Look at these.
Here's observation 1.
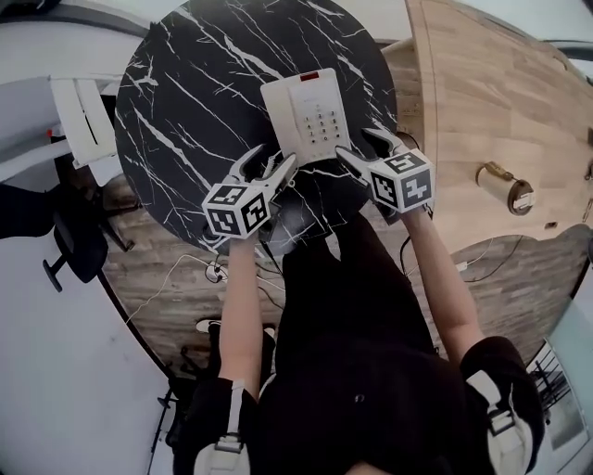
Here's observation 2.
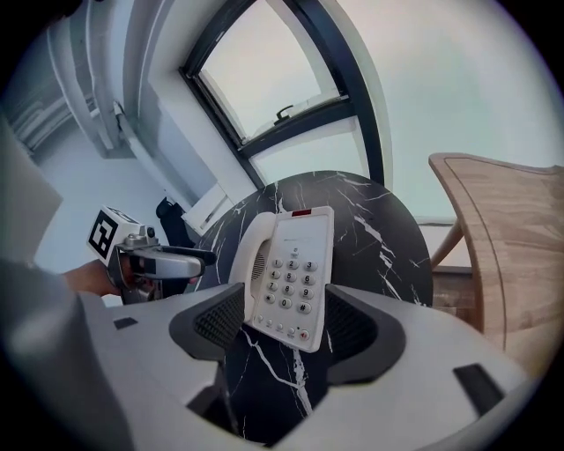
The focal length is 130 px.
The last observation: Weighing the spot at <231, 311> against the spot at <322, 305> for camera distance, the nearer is the spot at <231, 311>.
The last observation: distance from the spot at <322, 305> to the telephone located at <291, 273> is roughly 0.061 m
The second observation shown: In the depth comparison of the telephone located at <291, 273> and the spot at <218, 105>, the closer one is the telephone located at <291, 273>.
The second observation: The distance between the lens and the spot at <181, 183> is 1.231 m.
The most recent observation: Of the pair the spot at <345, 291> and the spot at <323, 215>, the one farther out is the spot at <323, 215>.
